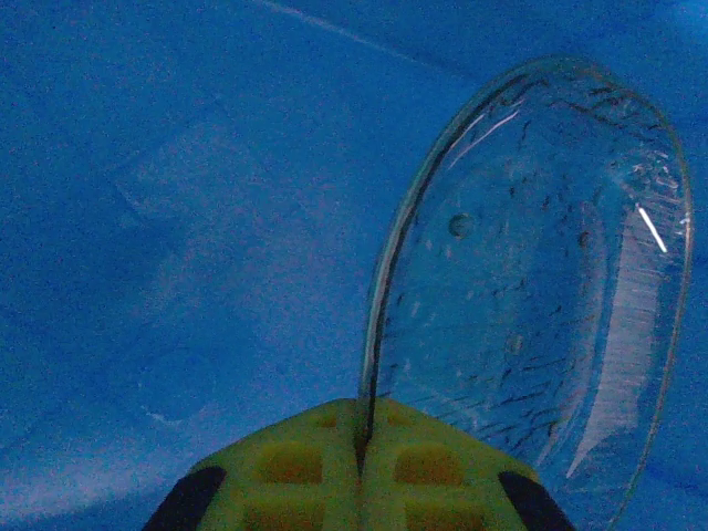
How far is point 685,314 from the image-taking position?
0.598ft

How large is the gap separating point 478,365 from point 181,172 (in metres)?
0.114

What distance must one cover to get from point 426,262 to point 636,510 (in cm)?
15.2

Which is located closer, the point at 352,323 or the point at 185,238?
the point at 185,238

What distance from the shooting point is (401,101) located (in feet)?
0.480

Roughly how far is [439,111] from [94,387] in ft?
0.453

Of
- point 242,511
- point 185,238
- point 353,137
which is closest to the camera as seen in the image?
point 242,511

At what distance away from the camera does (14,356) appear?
0.100 m

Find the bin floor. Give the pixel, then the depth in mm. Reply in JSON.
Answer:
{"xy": [166, 222], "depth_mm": 114}

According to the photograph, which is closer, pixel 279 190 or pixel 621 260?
pixel 279 190

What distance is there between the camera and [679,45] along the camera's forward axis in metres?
0.139

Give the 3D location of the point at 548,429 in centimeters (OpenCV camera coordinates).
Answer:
(7.9, 6.7, 17.4)

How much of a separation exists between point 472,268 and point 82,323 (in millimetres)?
115

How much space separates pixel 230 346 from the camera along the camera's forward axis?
124 mm

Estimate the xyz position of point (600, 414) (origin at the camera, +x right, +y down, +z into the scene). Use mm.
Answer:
(107, 65, 186)

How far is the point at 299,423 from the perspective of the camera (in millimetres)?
77

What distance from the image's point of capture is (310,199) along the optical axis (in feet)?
0.437

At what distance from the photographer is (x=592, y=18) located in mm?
128
